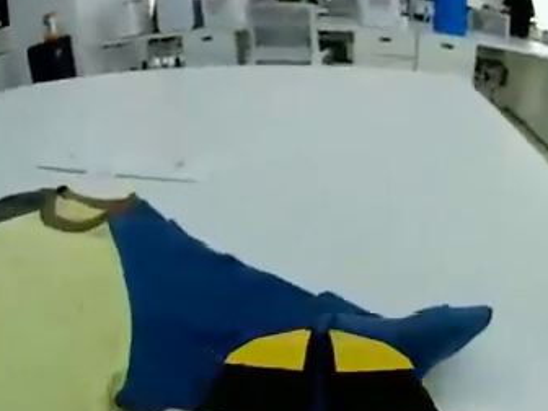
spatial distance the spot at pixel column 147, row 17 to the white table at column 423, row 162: 2530 mm
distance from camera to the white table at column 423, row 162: 399 mm
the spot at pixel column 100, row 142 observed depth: 494 mm
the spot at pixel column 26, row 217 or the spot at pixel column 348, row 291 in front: the spot at pixel column 348, row 291
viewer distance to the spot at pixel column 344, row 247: 286 mm
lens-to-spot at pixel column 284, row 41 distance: 1976 mm
